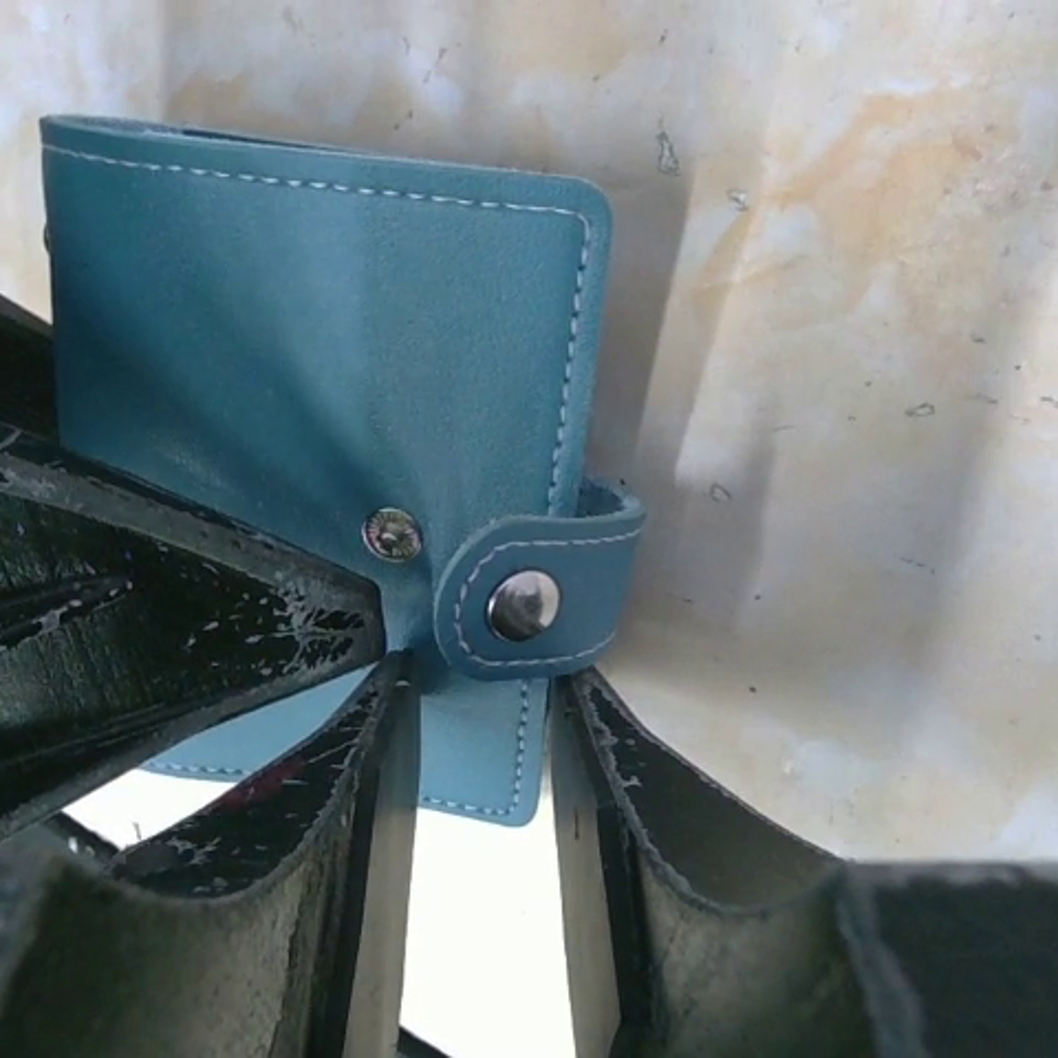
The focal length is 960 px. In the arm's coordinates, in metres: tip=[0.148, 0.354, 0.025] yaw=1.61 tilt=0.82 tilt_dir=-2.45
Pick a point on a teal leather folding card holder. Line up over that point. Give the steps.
Teal leather folding card holder: at (327, 307)
Spot straight below the gripper: (486, 666)
Gap right in the picture ≈ -0.009 m
Gap up in the picture ≈ 0.054 m
Picture right, in the arm's axes = (cos(yaw), sin(yaw)) = (cos(1.61), sin(1.61)) = (-0.039, 0.999)
Picture up, in the arm's axes = (-sin(yaw), cos(yaw)) = (-0.999, -0.039)
Move = gap right × picture right + gap up × picture up = -0.009 × (-0.039, 0.999) + 0.054 × (-0.999, -0.039) = (-0.054, -0.011) m
Target = tip + move = (0.148, 0.354) + (-0.054, -0.011) = (0.094, 0.343) m
Length of the move = √((-0.054)² + (-0.011)²) = 0.055 m
Lined up before moving (within 0.02 m)? 0.055 ≥ 0.02, so no
